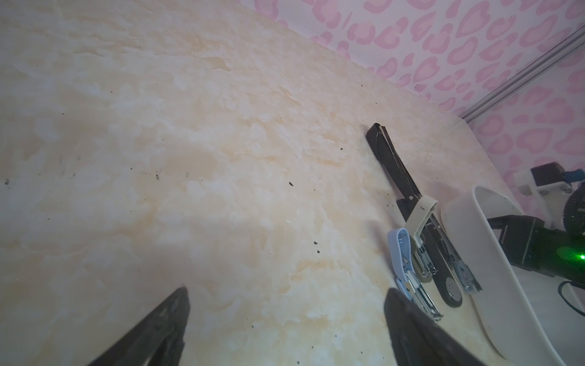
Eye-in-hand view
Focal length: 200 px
(1) Between pixel (81,43) and pixel (222,106), what's the distance? Report lengths in cm. A rough figure will do. Answer in JSON.
Solution: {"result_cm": 16}
(2) How distant is pixel (365,202) from pixel (181,15)? Report lengths in cm. A rough figure will do. Answer in JSON.
Solution: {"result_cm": 40}
(3) what is distance of pixel (221,113) to the camera
Report lengths in cm. A rough figure will do. Answer in JSON.
Solution: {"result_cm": 27}
(4) depth of pixel (110,159)
Report lengths in cm. A rough figure will do. Answer in JSON.
Solution: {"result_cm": 19}
(5) Which one is closer up, pixel (333,334) or pixel (222,106)? Answer in JSON.
Solution: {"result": "pixel (333,334)"}
(6) Please estimate how far pixel (333,334) lies from pixel (221,113). Report lengths in cm. A rough figure will do. Answer in JSON.
Solution: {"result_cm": 27}
